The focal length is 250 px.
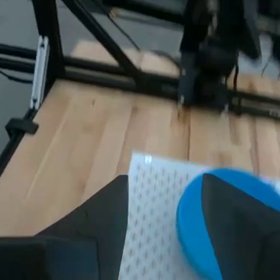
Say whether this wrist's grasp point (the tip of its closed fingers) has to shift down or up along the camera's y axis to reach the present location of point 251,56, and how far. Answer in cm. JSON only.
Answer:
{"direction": "up", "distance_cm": 11.4}

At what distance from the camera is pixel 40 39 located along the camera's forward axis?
21.19 inches

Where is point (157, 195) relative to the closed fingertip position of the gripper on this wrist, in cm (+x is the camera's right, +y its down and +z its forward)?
(0.9, 4.8, 19.7)

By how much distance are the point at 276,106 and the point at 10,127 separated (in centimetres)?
62.4

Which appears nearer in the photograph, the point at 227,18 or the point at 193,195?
the point at 193,195

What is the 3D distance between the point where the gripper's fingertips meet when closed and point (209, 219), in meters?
0.023

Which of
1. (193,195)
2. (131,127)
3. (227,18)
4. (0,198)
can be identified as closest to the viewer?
(193,195)

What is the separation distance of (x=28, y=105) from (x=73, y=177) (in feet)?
0.701

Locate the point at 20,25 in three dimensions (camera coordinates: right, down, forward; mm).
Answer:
(-1113, -1068, 2350)

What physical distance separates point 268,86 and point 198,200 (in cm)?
58.2

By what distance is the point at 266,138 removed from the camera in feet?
1.895

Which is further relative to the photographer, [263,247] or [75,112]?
[75,112]

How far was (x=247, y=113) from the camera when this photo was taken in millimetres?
618

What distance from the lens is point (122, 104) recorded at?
591 millimetres

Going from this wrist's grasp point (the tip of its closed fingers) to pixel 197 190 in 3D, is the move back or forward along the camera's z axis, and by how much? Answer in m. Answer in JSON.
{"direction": "forward", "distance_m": 0.145}

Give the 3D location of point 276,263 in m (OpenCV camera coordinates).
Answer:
(0.031, 0.028, 0.056)

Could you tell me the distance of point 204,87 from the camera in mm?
586

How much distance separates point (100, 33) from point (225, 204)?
50.7cm

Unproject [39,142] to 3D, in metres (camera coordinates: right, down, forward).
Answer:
(-0.198, 0.005, 0.497)

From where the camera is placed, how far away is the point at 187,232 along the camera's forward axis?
223 mm

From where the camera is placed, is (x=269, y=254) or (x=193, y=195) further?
(x=193, y=195)

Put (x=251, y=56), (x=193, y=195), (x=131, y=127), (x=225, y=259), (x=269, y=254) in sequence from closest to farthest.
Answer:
(x=269, y=254) < (x=225, y=259) < (x=193, y=195) < (x=251, y=56) < (x=131, y=127)

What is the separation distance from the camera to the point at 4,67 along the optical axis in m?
0.621

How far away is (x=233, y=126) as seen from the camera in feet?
1.930

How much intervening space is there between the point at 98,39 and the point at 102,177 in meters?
0.282

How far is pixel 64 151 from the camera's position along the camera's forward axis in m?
0.492

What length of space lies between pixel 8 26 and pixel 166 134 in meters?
2.405
